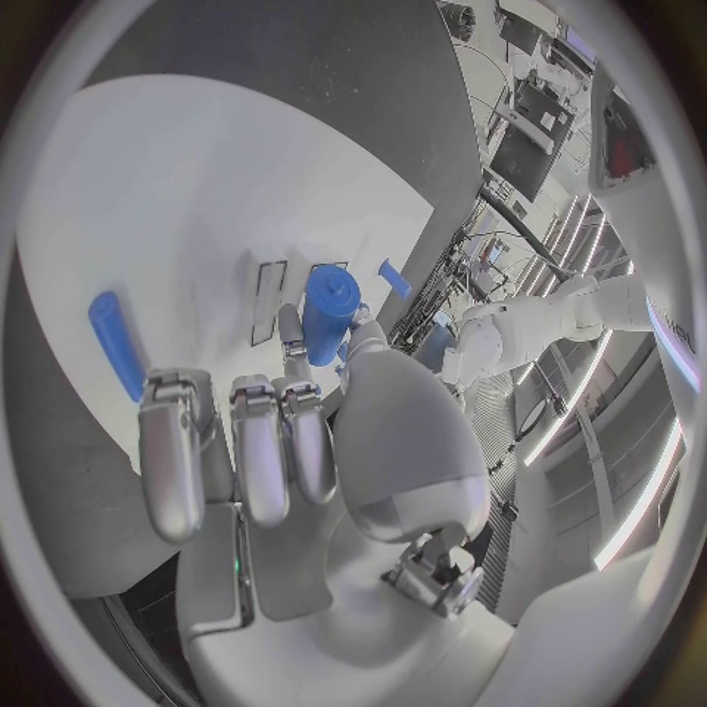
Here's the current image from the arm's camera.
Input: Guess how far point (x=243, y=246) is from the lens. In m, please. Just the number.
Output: 0.094
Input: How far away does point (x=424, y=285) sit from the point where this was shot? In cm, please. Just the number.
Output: 61.7
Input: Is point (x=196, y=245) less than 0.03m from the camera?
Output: no
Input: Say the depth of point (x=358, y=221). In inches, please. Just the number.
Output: 6.1
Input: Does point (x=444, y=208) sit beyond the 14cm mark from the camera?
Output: yes
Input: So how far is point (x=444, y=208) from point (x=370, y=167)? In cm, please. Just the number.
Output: 26.5
